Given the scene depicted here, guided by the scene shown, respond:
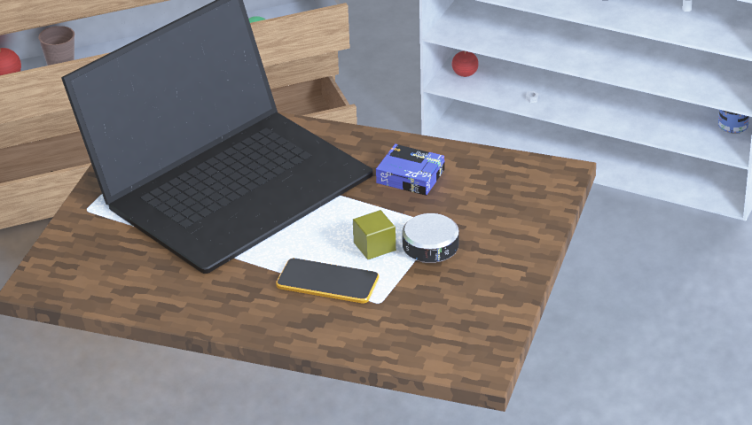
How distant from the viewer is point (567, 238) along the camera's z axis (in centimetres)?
309.4

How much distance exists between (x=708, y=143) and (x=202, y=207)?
1603mm

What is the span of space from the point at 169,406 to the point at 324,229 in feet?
3.292

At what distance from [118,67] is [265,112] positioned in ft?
0.975

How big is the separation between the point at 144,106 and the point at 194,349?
45.0 centimetres

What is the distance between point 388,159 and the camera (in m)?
3.208

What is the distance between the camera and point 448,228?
3053 mm

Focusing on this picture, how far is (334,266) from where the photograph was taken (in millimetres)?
3031

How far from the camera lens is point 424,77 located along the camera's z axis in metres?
4.587

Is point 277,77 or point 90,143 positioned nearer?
point 90,143

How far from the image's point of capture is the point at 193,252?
120.54 inches

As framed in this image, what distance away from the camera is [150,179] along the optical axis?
3.209 metres

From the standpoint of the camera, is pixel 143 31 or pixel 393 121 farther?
pixel 393 121

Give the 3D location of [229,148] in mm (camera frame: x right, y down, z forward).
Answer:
(-236, -103, 3272)

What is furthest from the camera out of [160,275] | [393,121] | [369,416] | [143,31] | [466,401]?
[393,121]

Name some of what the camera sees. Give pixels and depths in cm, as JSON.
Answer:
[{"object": "box", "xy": [410, 169], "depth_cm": 318.6}, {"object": "can", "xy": [430, 238], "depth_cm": 303.6}]

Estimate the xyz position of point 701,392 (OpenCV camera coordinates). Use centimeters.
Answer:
(63.7, 35.4, 398.6)

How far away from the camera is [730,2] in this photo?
434.7cm
